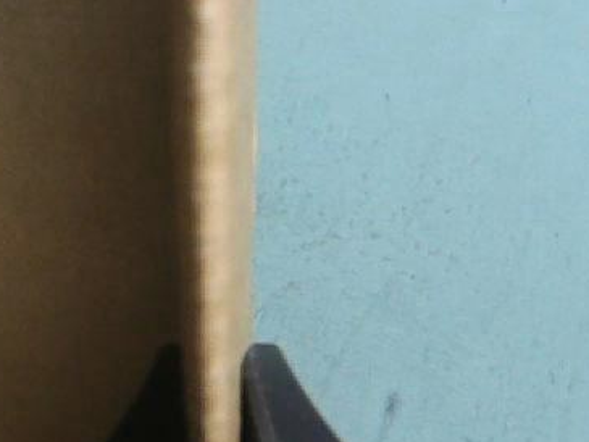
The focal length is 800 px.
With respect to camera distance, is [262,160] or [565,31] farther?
[565,31]

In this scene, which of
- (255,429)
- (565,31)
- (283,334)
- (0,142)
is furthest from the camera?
(565,31)

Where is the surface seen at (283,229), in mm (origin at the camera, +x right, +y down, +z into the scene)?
(-5, 4, 375)

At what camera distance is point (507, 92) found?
421mm

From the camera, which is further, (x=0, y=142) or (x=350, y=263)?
(x=350, y=263)

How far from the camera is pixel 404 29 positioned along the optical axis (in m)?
0.411

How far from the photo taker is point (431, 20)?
0.417 meters

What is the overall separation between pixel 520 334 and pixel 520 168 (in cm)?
8.2

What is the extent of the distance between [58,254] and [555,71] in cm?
34.4

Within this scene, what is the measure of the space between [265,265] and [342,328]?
4.6cm

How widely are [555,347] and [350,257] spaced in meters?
0.109

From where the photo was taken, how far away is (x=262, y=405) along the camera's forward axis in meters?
0.098

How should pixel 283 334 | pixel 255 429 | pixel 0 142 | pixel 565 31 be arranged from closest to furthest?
1. pixel 255 429
2. pixel 0 142
3. pixel 283 334
4. pixel 565 31

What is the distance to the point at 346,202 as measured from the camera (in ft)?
1.267

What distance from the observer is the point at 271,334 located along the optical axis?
0.365m

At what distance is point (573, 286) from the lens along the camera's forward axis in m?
0.411

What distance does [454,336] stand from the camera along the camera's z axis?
1.277 ft

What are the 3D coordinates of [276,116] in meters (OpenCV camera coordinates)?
(-0.009, -0.050, 0.384)

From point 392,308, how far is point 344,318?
0.080 ft

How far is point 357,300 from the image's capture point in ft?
1.243

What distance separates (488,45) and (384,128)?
0.245ft

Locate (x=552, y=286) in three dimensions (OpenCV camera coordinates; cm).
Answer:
(12.4, 3.1, 40.8)

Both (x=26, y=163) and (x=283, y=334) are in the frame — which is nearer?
(x=26, y=163)
